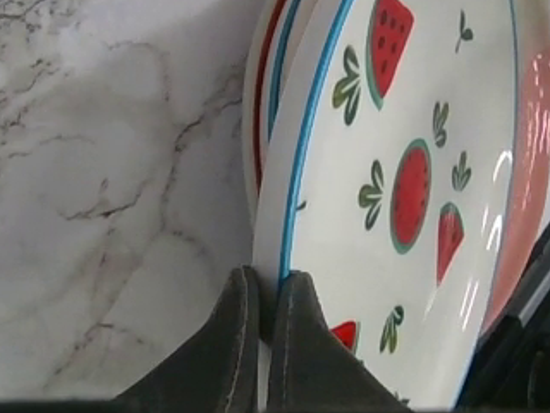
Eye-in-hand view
Measured in 3D, the distance from pixel (537, 265) to pixel (425, 382) is 226mm.
Measured in 3D, the distance from pixel (378, 334) to pixel (533, 129) is 139mm.
Measured in 3D, the distance from pixel (234, 203) to pixel (157, 236) is 38mm.
The range from the camera to pixel (234, 203) is 272mm.
Relative to the camera, pixel (449, 135) sits at a depth of 265mm.
